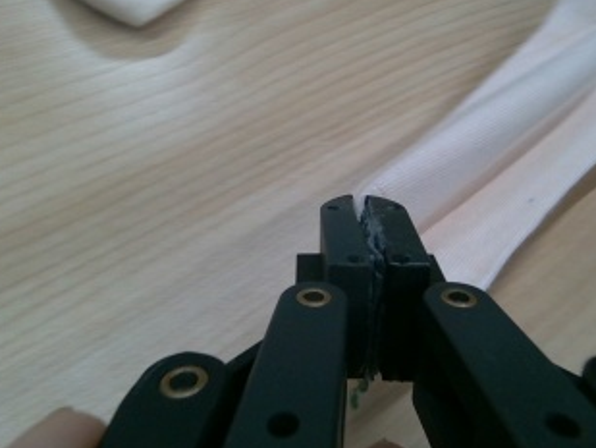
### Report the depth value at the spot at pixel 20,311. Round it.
11 centimetres

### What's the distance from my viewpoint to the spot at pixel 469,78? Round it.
18 centimetres

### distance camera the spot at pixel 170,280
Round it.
12 centimetres

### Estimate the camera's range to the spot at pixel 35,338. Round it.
11 centimetres

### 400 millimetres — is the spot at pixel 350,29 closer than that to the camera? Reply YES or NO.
YES

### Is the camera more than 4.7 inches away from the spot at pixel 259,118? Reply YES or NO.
YES

